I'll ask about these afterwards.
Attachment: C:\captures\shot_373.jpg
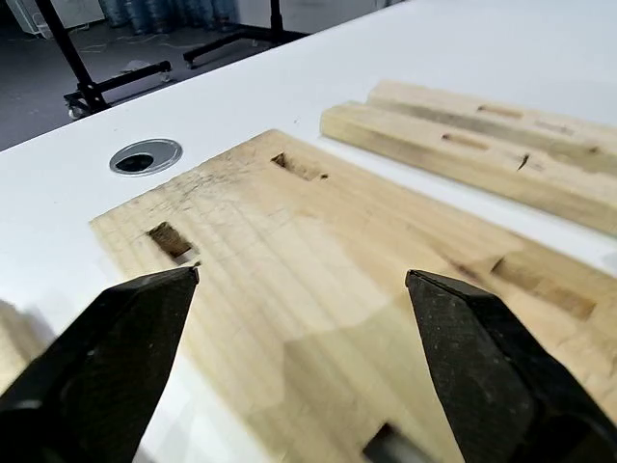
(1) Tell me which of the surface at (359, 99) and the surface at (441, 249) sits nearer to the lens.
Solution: The surface at (441, 249), by the look of it.
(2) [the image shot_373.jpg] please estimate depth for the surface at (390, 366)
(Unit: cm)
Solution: Close to 10.7 centimetres.
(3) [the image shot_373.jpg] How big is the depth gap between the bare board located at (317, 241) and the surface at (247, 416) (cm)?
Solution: That's about 4.8 centimetres.
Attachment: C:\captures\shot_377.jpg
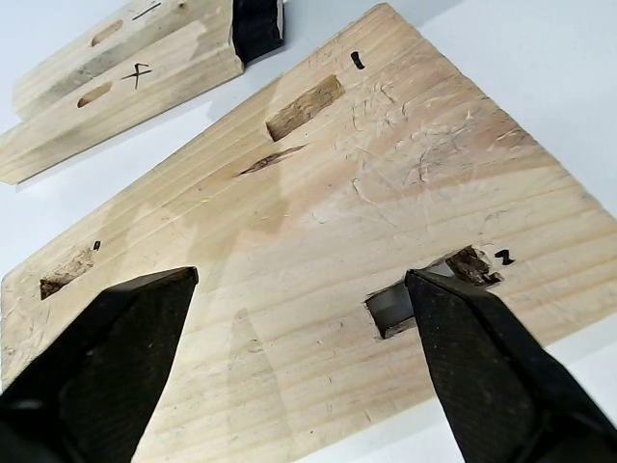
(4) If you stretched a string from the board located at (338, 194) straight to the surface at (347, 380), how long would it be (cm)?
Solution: I get 7.2 centimetres.
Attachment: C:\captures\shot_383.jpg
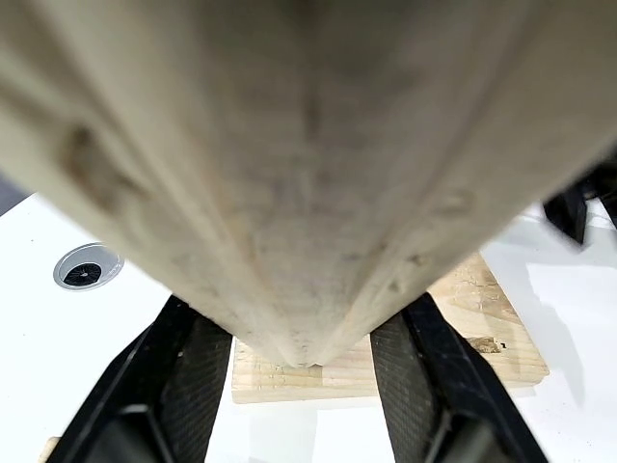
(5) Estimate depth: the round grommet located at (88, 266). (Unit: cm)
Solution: About 25.7 centimetres from the camera.
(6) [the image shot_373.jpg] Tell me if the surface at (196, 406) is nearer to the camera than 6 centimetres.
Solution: no
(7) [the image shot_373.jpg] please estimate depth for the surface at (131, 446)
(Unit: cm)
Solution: 6.4 centimetres.
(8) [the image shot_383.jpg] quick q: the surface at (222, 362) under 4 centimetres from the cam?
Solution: no
